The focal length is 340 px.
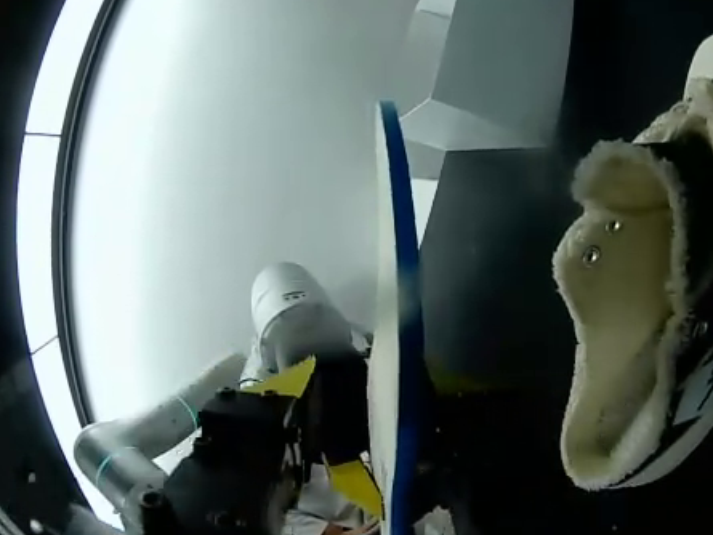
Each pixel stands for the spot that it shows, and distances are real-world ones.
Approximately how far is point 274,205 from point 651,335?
58.34 inches

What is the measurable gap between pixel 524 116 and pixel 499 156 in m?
0.131

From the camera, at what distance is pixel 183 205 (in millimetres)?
1454

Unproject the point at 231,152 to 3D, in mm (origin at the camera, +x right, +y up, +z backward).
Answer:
(-576, 512, -1402)

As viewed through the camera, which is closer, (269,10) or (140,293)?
(269,10)

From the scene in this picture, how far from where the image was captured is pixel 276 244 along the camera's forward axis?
1.524m

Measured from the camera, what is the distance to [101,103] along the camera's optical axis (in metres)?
1.276

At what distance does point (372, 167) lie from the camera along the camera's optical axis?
1.461 m

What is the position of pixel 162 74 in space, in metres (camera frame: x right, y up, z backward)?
(-0.983, 0.931, -1.268)

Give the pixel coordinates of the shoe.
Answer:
[689, 295]

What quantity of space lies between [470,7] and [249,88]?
1.358 metres

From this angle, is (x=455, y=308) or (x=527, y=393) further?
(x=455, y=308)

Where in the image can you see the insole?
(394, 340)

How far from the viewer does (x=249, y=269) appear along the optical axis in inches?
60.94

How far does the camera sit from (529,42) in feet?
0.827

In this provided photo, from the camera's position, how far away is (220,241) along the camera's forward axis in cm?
150.6

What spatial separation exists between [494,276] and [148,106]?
5.665ft

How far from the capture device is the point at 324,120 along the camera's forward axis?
1.387 metres

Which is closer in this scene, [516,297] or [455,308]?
[516,297]
